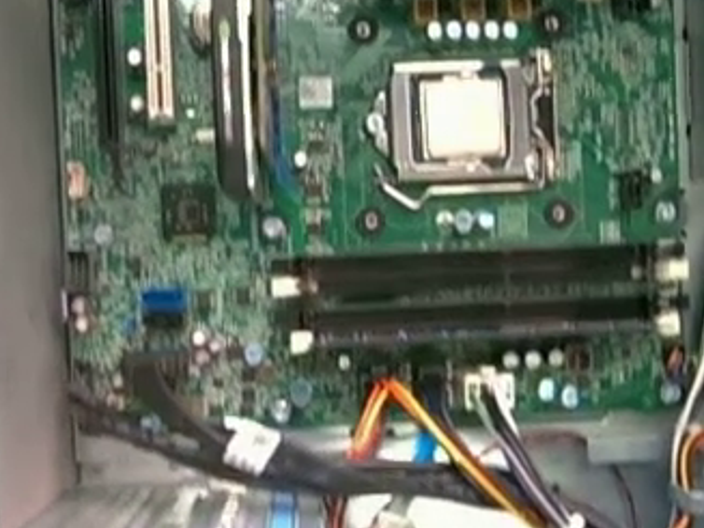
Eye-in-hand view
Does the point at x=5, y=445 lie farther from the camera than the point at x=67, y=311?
no
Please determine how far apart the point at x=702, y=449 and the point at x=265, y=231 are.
18.6 cm
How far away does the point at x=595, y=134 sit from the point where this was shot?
34.8 cm
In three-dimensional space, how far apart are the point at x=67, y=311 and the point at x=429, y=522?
17.1 cm
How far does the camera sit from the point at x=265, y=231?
33.4 cm
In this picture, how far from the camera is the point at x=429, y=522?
35.4 cm
